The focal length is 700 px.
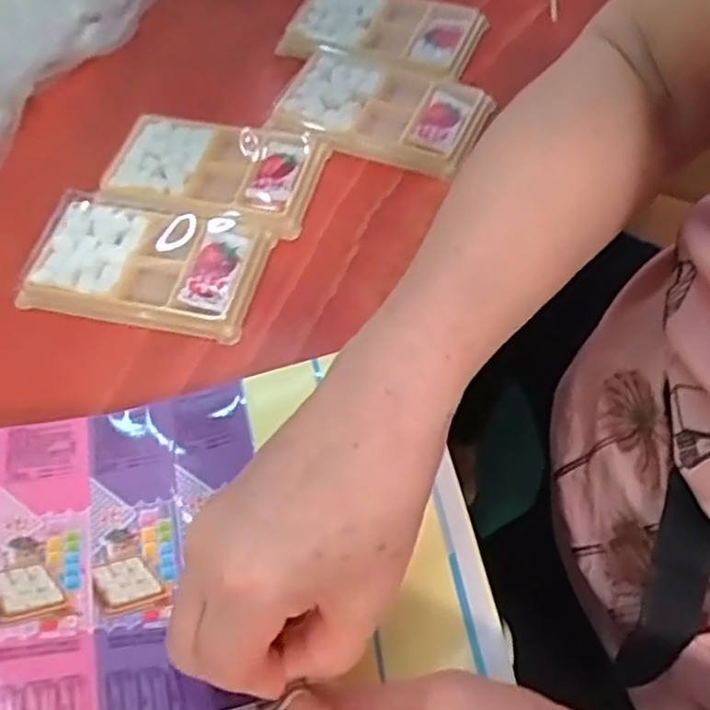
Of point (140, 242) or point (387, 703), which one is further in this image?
point (140, 242)

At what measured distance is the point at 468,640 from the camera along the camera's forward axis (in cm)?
28.6

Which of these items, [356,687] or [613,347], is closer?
[356,687]

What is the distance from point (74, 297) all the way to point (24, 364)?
4.7 centimetres

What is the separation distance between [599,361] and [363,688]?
8.39 inches

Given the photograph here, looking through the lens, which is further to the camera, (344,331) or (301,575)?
(344,331)

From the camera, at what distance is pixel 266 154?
1.473ft

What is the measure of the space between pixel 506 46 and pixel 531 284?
0.307 m

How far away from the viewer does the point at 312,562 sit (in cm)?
22.7

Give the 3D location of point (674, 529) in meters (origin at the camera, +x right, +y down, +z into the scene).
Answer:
(0.145, 0.079, 0.318)

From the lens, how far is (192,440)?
1.149 ft

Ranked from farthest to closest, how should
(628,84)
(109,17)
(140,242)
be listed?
(109,17)
(140,242)
(628,84)

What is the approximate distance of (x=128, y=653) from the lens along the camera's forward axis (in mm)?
283

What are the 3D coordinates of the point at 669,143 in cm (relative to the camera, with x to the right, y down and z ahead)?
(14.1, -9.5, 31.4)

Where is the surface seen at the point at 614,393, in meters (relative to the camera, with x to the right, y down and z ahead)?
(0.134, 0.020, 0.361)

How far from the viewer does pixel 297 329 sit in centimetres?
39.3

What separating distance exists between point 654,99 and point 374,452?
0.202m

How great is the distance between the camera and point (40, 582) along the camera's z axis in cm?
29.5

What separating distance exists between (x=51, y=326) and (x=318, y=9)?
30.3 cm

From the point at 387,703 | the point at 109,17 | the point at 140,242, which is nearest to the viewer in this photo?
the point at 387,703

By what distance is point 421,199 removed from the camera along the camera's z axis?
43.5 centimetres

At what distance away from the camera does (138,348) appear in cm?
39.7

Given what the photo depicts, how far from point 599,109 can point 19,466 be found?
31.2 centimetres
